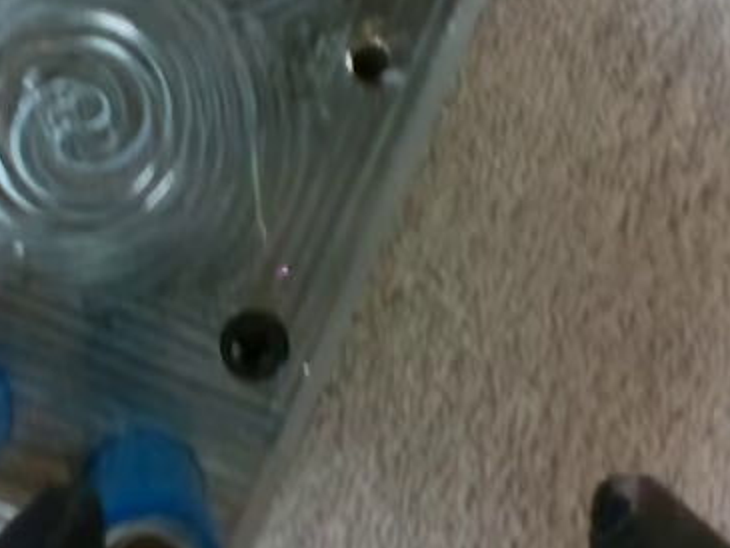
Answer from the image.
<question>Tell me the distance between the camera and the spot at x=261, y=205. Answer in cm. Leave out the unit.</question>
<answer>18.5</answer>
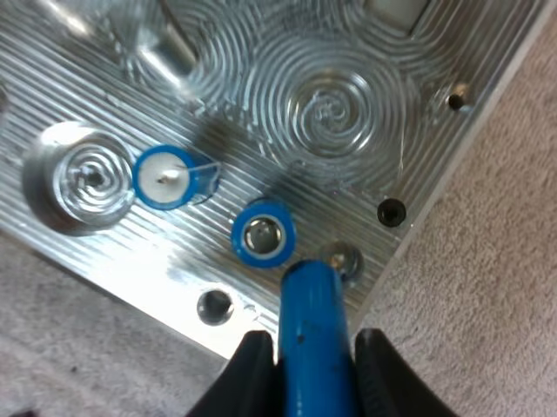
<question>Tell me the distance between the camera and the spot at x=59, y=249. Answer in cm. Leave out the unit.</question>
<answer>19.3</answer>
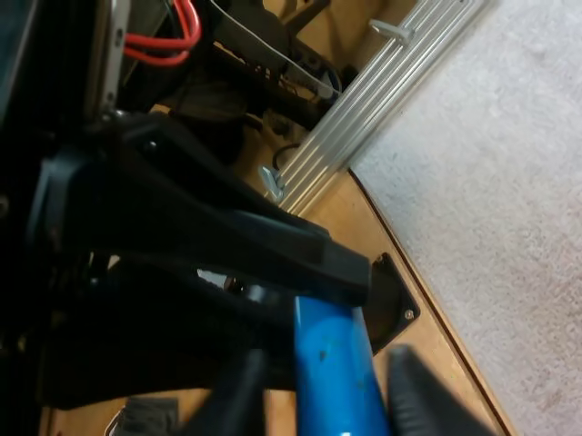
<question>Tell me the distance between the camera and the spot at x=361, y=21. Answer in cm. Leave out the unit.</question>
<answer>182.3</answer>
